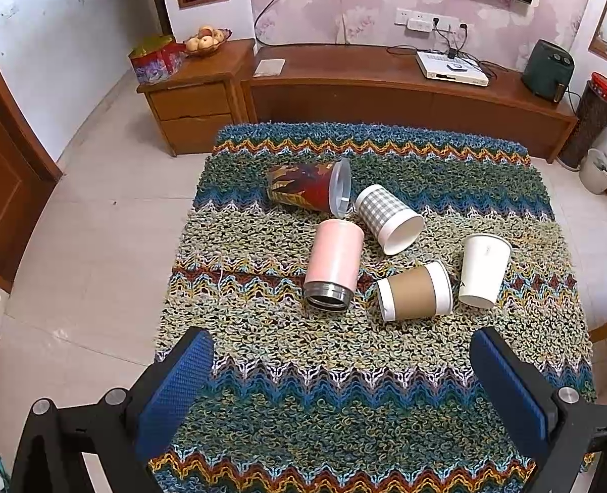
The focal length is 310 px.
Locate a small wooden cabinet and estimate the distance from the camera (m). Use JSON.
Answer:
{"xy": [191, 106], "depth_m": 1.269}

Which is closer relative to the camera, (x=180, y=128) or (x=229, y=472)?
(x=229, y=472)

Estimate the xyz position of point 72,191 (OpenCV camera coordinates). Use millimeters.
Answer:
(-1477, -334, 1548)

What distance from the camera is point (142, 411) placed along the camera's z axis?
6.7 cm

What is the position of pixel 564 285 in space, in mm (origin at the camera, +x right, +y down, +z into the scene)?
(428, 69, 376)

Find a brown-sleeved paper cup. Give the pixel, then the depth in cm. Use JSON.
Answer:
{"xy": [416, 290], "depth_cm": 34.7}

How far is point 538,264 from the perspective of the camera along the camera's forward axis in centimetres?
40.2

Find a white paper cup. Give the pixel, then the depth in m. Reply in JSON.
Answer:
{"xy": [483, 269], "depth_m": 0.352}

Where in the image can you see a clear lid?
(341, 188)

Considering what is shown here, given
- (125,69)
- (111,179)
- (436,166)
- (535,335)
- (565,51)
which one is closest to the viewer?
(535,335)

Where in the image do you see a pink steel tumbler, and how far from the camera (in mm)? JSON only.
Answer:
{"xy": [333, 263], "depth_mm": 375}

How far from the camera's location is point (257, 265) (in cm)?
44.7

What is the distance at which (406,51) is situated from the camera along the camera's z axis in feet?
4.413

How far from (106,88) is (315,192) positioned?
8.350ft

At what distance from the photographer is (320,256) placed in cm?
38.3

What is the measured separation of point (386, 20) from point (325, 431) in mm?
1702

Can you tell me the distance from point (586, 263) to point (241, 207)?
1.590 m

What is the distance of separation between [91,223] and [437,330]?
1.692 metres

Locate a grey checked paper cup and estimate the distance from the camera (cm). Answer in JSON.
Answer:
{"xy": [388, 217], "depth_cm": 39.5}

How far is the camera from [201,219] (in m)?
0.499

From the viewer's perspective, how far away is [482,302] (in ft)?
1.171

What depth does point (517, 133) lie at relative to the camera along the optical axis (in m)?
1.274

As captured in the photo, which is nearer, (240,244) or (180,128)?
(240,244)
